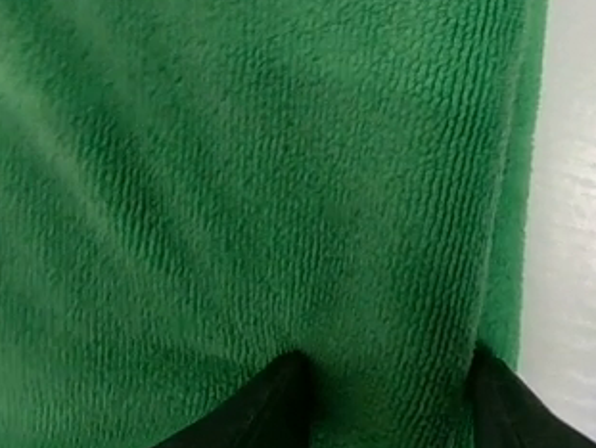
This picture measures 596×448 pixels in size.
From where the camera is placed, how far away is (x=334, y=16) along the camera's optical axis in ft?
0.412

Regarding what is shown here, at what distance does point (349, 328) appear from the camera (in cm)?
13.3

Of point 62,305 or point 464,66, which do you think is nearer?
point 464,66

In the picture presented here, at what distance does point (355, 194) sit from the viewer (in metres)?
0.129

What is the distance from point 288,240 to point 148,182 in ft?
0.089

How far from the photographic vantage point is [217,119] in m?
0.136

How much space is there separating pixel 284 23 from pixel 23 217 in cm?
6.2

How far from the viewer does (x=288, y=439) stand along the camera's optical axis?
0.121 meters

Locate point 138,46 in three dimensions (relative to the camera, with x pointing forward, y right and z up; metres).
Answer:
(0.139, -0.027, 0.030)

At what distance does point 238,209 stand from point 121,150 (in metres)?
0.024

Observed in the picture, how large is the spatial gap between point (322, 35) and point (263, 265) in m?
0.041

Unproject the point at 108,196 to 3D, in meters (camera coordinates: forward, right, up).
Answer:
(0.143, -0.033, 0.005)

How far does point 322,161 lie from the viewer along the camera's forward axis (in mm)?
130

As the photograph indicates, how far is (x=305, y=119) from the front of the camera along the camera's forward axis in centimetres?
13.0

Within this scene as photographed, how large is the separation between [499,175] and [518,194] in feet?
0.048

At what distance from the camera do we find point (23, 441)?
159mm

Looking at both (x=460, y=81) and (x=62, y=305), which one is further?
(x=62, y=305)

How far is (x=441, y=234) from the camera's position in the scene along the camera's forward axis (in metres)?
0.124

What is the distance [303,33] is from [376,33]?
12 millimetres

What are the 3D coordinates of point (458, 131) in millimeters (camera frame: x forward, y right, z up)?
(121, 26, 15)
